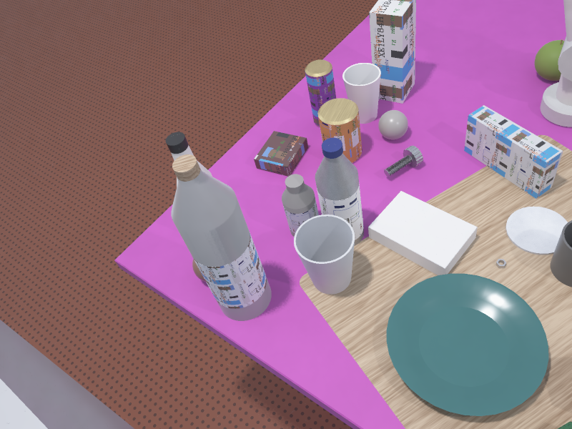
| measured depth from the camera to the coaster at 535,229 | 32.8 in |
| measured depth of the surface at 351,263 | 31.0 in |
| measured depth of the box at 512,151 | 33.9 in |
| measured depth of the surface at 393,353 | 28.5 in |
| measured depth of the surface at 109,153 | 97.6 in |
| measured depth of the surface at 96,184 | 92.6 in |
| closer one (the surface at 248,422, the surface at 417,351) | the surface at 417,351 |
